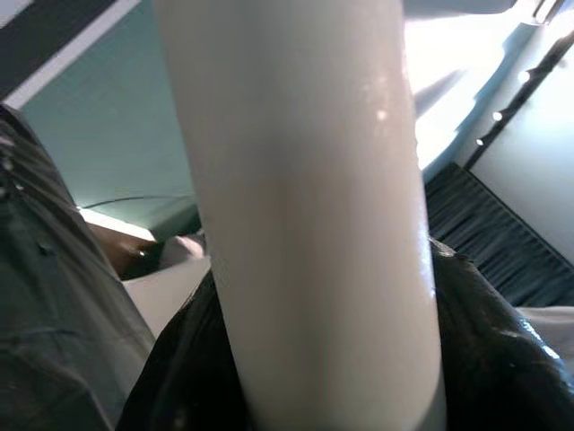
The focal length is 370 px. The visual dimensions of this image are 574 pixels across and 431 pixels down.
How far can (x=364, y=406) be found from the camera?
0.06 m

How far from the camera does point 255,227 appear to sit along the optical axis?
55mm

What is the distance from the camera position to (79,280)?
14.00 inches

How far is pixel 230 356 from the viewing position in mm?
61

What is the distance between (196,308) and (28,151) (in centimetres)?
53.5

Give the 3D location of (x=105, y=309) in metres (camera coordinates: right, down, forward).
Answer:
(-0.188, 0.094, 0.355)

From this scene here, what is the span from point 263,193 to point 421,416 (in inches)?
1.67

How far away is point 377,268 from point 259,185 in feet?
0.07

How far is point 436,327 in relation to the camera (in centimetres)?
6.0

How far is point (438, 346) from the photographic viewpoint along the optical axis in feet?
0.20

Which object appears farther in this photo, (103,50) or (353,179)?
(103,50)

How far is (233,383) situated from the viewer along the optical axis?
0.199 feet

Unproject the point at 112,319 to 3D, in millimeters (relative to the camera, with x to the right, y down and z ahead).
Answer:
(-179, 102, 351)

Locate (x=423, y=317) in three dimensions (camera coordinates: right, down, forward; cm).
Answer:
(2.1, 1.6, 5.8)

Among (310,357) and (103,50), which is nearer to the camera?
(310,357)

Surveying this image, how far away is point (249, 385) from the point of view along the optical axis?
60 millimetres

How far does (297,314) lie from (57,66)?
71.6 cm

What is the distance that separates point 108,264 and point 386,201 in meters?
0.45

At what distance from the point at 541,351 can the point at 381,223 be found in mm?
31

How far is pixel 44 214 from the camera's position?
0.39 metres

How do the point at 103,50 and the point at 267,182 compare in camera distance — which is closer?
the point at 267,182
